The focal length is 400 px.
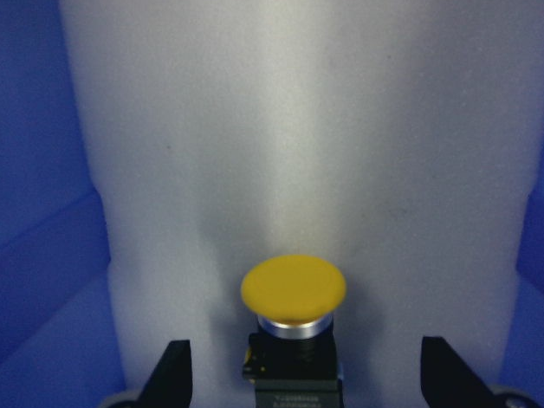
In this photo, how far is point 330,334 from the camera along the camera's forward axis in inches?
6.05

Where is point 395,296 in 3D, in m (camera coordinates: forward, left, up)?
(0.170, -0.052, -0.039)

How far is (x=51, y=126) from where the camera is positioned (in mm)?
139

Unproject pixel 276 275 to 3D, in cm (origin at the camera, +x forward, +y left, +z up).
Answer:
(15.7, -0.2, -2.8)

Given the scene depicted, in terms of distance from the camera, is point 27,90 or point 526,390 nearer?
point 27,90

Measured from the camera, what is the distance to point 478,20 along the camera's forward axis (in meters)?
0.13

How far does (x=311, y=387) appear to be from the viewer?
0.493 ft

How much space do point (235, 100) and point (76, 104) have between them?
0.06 m

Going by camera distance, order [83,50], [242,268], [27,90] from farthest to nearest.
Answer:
[242,268] → [83,50] → [27,90]

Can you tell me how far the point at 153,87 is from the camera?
15.0 cm

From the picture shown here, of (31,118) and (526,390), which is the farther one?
(526,390)

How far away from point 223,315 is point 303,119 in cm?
9.2

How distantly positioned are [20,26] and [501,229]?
18.2 cm

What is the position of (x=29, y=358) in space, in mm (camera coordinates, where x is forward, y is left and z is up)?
(127, 77, -49)

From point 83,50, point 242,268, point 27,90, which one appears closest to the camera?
point 27,90

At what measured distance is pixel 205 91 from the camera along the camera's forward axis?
5.88 inches

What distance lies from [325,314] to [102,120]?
11.1 cm

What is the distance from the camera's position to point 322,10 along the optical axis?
0.14 metres

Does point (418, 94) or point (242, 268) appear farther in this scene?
point (242, 268)

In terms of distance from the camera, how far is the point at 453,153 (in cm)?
14.9

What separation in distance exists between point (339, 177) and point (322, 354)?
0.223 feet

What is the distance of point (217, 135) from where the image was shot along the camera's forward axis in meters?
0.15

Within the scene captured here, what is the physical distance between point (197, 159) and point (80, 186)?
0.151ft
